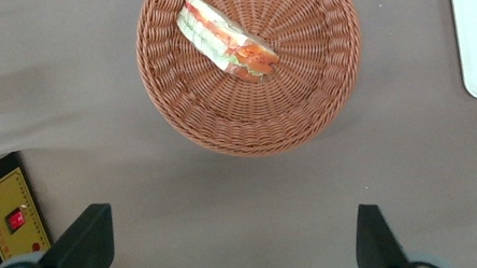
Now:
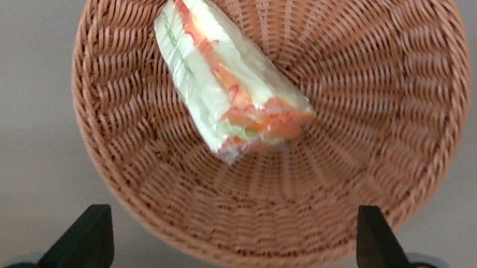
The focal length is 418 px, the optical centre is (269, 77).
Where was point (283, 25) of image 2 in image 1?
[250, 10]
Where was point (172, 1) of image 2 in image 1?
[185, 7]
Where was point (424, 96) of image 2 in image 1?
[338, 35]
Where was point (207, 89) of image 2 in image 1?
[214, 43]
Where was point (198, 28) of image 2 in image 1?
[203, 17]
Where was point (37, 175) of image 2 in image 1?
[117, 132]
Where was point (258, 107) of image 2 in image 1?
[241, 46]
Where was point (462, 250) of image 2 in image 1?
[389, 131]
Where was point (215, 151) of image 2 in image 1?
[224, 71]
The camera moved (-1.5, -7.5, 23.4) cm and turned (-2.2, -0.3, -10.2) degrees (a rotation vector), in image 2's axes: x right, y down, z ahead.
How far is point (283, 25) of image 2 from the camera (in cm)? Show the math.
Same point in image 1: (250, 10)
Lens distortion: small
Without the rotation = (250, 10) rotated by (2.2, 0.3, 10.2) degrees = (266, -9)
Disparity in y = -9 - 25 = -34 px
Pixels from centre = -9 - 77 = -86 px
Depth = (focal length * move down - pixels from centre * move ahead) / disparity = (418 * (-7.5) - (-86) * 23.4) / (-34) = (-3135 - (-2012.4)) / (-34) = -1122.6 / (-34) = 33.0 cm
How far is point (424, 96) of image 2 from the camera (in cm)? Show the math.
Same point in image 1: (338, 35)
Lens distortion: small
Without the rotation = (338, 35) rotated by (2.2, 0.3, 10.2) degrees = (348, 32)
Disparity in x = 348 - 424 = -76 px
Pixels from centre = 348 - 269 = 79 px
Depth = (focal length * move right - pixels from centre * move ahead) / disparity = (418 * (-1.5) - 79 * 23.4) / (-76) = (-627 - 1848.6) / (-76) = -2475.6 / (-76) = 32.6 cm
